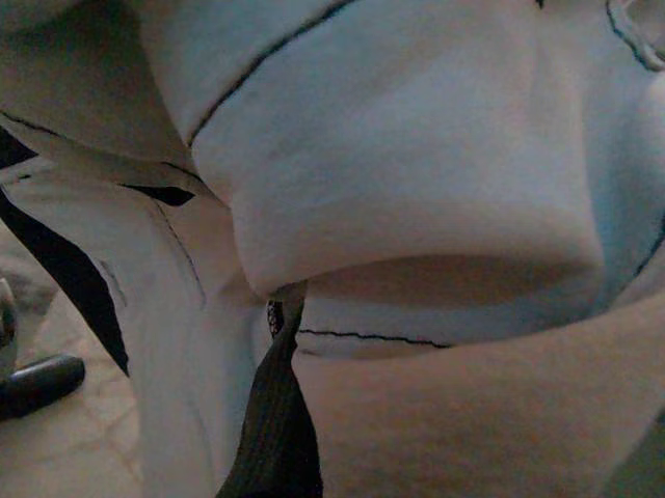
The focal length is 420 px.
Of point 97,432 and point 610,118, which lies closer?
point 610,118

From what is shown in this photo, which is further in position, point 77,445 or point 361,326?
point 77,445

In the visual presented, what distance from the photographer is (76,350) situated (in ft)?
2.08

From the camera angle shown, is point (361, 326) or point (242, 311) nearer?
point (361, 326)

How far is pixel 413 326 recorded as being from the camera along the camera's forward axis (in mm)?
59

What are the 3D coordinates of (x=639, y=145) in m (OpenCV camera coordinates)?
(0.042, -0.013, 0.057)

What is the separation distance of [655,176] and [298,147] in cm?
5.0

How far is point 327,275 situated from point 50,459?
67.5 centimetres

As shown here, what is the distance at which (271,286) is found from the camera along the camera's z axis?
0.06m

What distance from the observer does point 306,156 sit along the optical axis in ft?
0.18

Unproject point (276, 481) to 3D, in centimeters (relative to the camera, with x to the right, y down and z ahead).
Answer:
(-0.7, 3.2, 5.6)

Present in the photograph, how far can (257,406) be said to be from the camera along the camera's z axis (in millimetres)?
62

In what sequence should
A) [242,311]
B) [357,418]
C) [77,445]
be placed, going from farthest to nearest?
1. [77,445]
2. [242,311]
3. [357,418]

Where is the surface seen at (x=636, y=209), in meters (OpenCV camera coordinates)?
(0.043, -0.005, 0.058)

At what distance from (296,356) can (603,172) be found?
0.05 meters

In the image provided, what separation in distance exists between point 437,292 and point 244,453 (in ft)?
0.12

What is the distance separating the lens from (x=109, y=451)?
1.889ft

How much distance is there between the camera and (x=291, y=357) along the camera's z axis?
6.3 cm

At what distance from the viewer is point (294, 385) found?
6.0 cm

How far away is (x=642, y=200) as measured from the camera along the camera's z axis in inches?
2.25

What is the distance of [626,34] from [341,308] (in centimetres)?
5.6

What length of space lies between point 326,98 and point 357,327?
0.104 ft

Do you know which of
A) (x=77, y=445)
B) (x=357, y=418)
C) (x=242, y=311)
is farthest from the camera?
(x=77, y=445)
